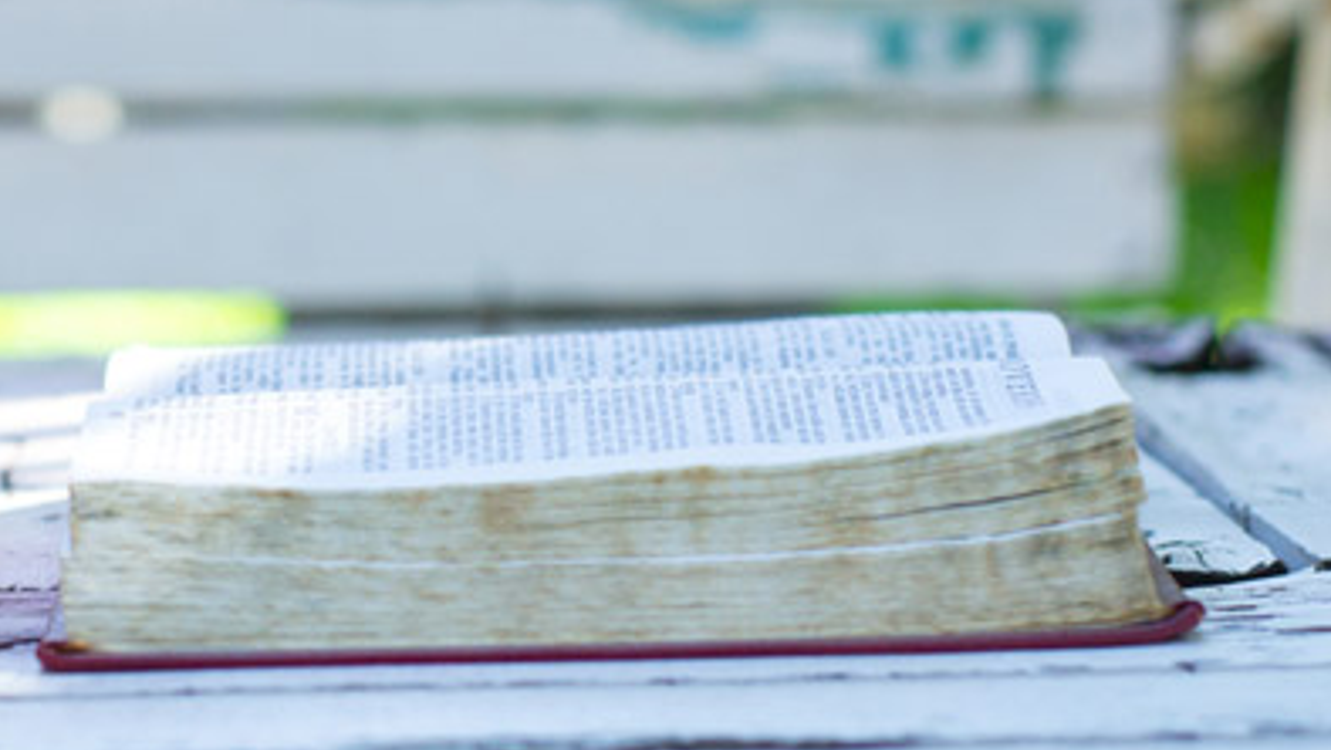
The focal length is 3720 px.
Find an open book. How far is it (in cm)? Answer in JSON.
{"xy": [613, 498], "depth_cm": 53.4}
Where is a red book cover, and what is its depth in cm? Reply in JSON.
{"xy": [646, 650], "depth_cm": 53.1}
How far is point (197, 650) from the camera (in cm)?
53.5
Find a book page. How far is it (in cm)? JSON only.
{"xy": [562, 420], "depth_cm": 55.2}
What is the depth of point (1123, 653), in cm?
53.0
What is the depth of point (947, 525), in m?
0.53
